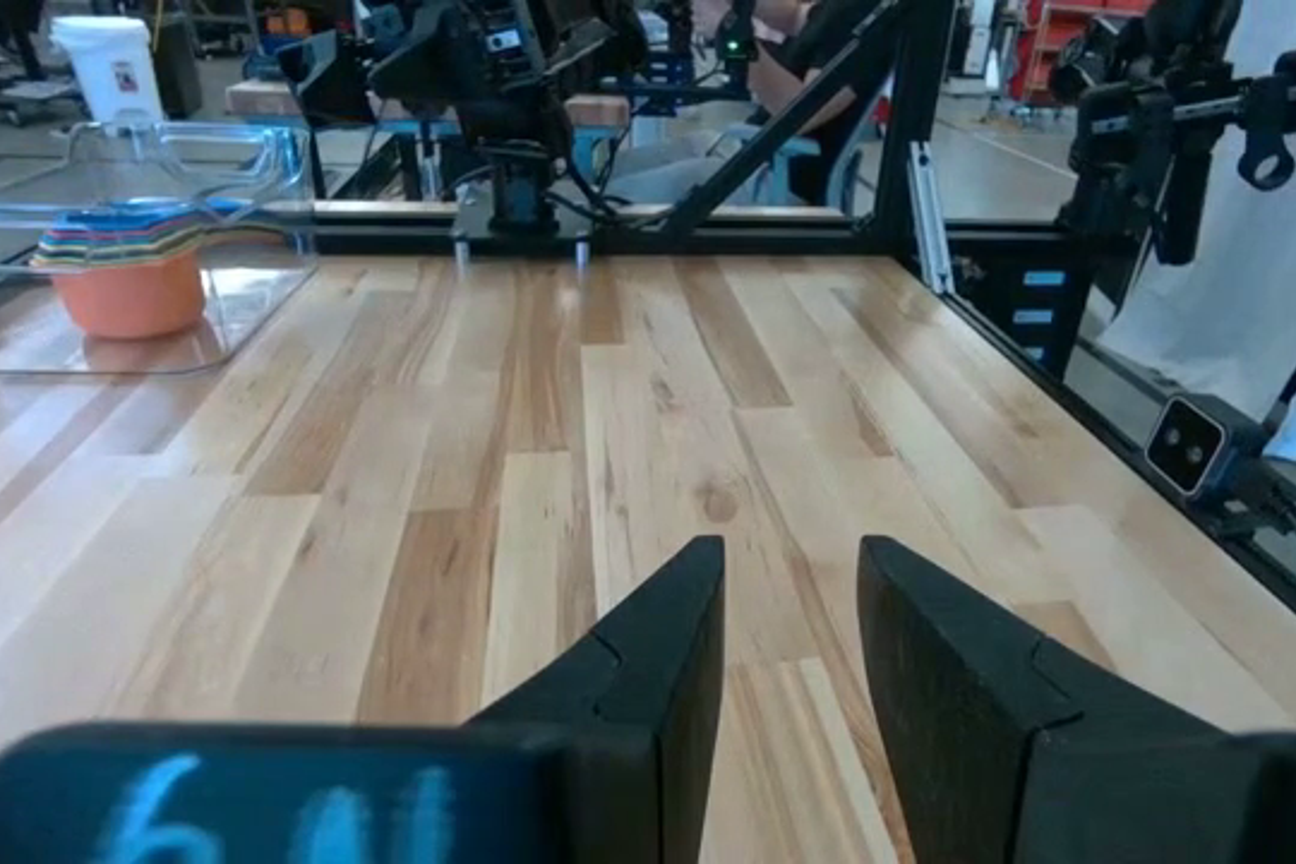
- Tell me the width of the orange cup in the real world.
- Probably around 5.1 centimetres.
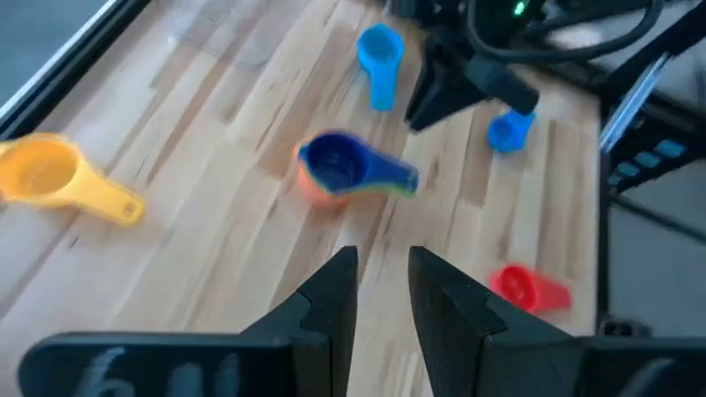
- Tell me the width of the handle near (106, 199) in the real world.
- Probably around 3.5 centimetres.
